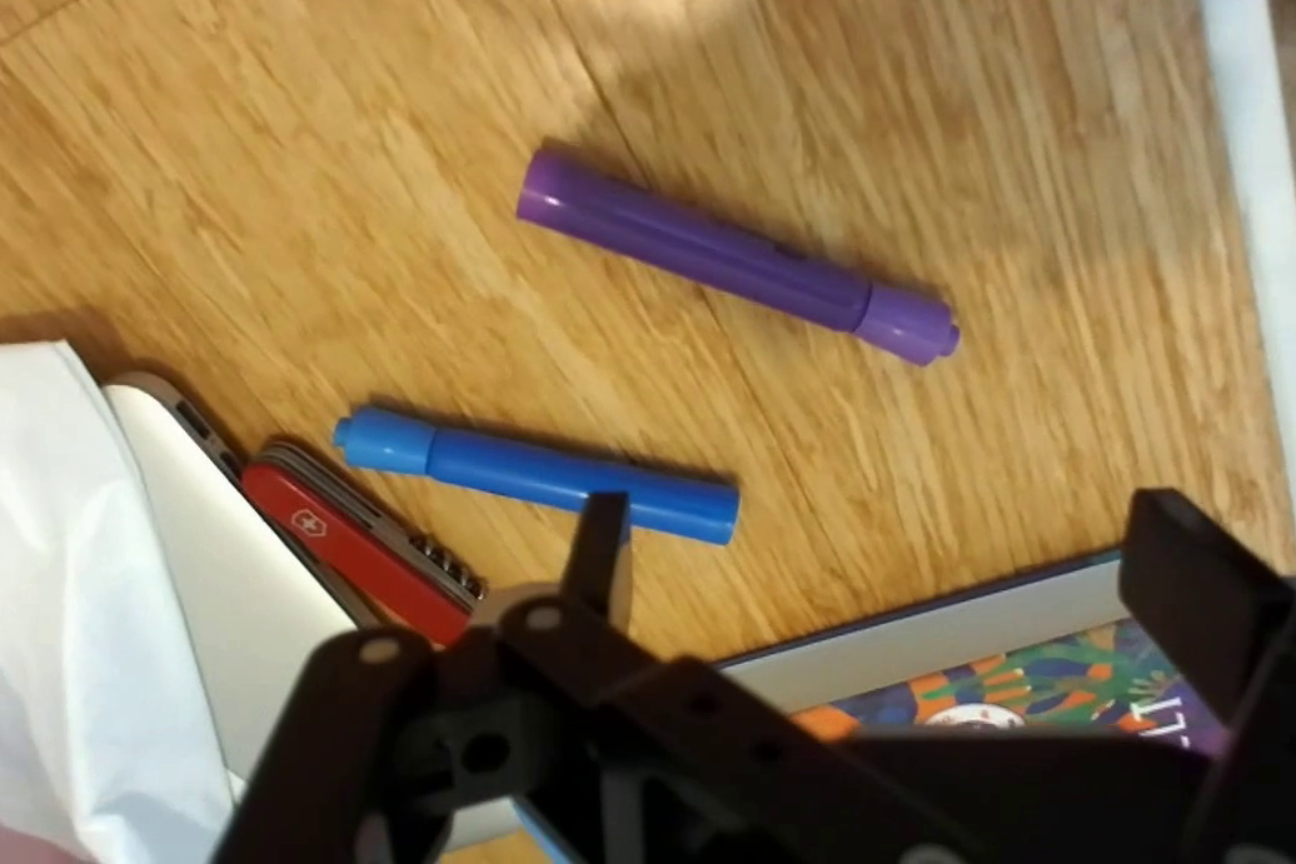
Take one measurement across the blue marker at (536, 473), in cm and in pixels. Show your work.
True size ≈ 12.4 cm
Edges: (336, 430), (737, 516)
Size in the image = √((737 - 336)² + (516 - 430)²) = 410 px
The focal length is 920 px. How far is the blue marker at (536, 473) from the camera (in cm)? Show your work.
Distance from the camera = focal length · true size / size in the image = 920 · 12.4 / 410 = 27.8 cm
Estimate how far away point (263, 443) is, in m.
0.288
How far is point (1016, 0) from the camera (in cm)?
22.2
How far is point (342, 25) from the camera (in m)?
0.232
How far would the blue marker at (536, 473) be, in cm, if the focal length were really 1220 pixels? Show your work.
Distance from the camera = focal length · true size / size in the image = 1220 · 12.4 / 410 = 36.9 cm
